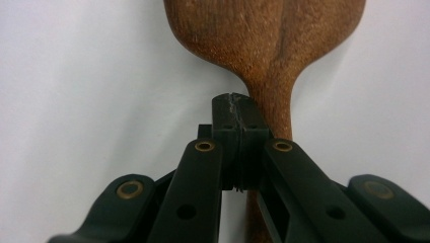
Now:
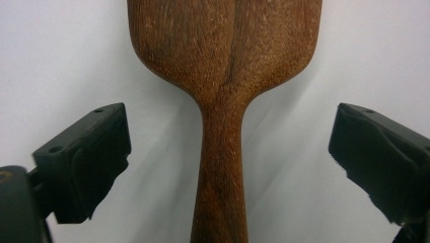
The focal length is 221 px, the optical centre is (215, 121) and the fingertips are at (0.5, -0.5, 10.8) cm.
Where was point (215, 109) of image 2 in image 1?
[266, 86]
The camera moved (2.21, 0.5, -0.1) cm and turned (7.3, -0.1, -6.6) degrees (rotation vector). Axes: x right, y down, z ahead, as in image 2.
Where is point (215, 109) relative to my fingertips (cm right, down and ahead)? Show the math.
Same point in image 1: (266, 86)
Lens distortion: small
With the camera's turn undone = (266, 86) rotated by (-7.3, 0.1, 6.6) degrees = (268, 120)
Shift in x = 268 - 215 = 53 px
Pixels from centre = 268 - 215 = 53 px
Depth = (focal length * move right - pixels from centre * move ahead) / shift = (221 * 2.21 - 53 * (-0.1)) / 53 = (488.41 - (-5.3)) / 53 = 493.71 / 53 = 9.3 cm
Right of the camera = (x - centre x) * depth / focal length = (215 - 215) * 9.3 / 221 = 0.0 cm
Down from the camera = (y - centre y) * depth / focal length = (109 - 121) * 9.3 / 221 = -0.5 cm
Offset = (right, down, depth) - fingertips = (0.0, -0.5, 9.3) - (0.5, -0.5, 10.8) = (-0.5, 0.0, -1.5) cm
Between the fingers? yes
